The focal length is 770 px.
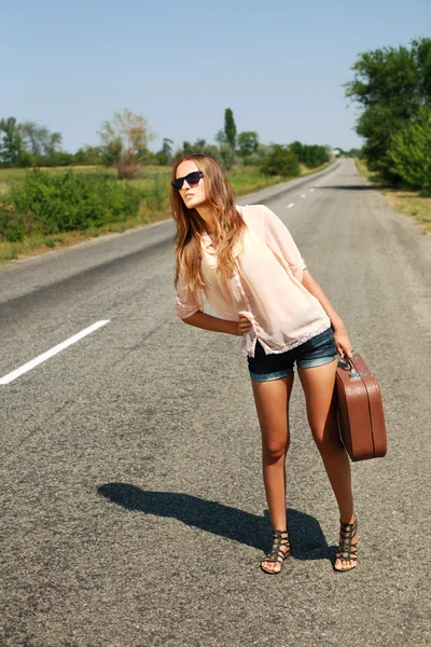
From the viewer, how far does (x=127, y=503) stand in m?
3.88

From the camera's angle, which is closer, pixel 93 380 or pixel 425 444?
pixel 425 444

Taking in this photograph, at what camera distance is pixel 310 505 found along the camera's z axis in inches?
149

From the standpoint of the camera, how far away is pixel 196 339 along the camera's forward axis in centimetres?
766

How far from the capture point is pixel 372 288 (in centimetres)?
1031

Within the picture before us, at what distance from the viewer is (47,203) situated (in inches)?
774

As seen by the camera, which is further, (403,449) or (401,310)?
(401,310)

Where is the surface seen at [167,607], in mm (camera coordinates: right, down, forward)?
(-177, 1049, 2857)

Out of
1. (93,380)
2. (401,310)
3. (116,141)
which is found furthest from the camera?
(116,141)

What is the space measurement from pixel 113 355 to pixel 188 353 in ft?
2.21

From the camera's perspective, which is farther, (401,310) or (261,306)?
(401,310)

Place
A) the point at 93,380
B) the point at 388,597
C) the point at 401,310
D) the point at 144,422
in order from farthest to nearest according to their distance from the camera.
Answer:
the point at 401,310
the point at 93,380
the point at 144,422
the point at 388,597

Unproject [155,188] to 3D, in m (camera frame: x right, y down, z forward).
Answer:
(-2.31, -5.22, 29.86)

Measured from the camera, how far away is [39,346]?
7453mm

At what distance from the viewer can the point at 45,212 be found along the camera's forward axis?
64.8 ft

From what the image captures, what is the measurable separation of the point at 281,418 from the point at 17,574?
1246 mm

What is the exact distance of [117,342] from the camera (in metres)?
7.48

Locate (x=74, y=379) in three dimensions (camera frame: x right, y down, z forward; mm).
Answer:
(-1127, 445, 6199)

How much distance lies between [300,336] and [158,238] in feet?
52.1

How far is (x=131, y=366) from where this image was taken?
657 cm

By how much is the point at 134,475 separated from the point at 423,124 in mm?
36098

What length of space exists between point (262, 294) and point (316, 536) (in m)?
1.21

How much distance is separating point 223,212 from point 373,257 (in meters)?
11.2
